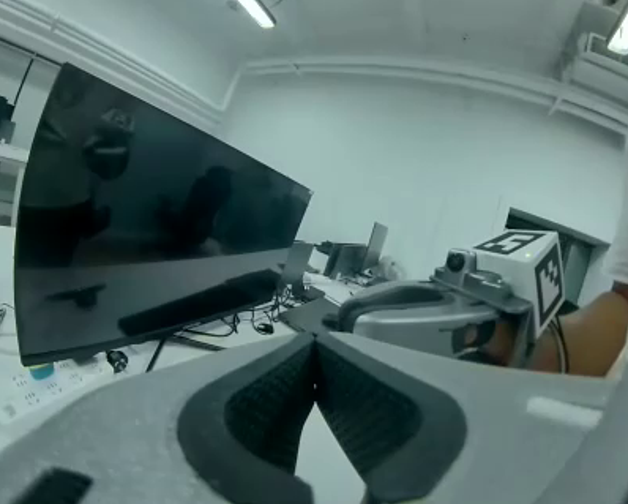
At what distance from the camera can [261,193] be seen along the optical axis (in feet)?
1.601

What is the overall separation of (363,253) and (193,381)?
6.172 feet

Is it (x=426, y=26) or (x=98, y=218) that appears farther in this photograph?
(x=426, y=26)

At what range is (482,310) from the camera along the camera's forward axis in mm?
143

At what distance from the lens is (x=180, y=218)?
0.338 metres

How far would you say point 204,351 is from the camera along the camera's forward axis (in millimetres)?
545

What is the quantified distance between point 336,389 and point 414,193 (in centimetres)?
249.7

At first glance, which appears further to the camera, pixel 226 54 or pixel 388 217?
pixel 226 54

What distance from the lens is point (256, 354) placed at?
92mm

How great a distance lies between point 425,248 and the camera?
2268 millimetres

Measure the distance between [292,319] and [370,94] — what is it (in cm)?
270.9

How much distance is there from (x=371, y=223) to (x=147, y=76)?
3.276m

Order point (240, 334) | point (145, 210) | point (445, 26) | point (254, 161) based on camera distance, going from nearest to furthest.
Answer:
point (145, 210) < point (254, 161) < point (240, 334) < point (445, 26)

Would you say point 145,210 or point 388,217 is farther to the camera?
point 388,217

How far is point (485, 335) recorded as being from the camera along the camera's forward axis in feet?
0.479

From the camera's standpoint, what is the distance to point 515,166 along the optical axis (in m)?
1.831

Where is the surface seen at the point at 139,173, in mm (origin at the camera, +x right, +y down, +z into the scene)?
(-220, -93, 248)

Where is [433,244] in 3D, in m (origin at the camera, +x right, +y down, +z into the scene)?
(1.186, -0.058, 2.234)

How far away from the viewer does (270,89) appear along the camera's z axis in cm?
297.2

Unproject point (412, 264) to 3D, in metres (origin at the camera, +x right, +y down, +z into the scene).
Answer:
(0.998, 0.143, 2.328)

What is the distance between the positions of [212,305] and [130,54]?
125.32 inches

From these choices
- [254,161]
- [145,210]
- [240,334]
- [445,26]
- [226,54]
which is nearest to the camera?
[145,210]

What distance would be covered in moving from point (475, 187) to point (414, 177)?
0.628 meters
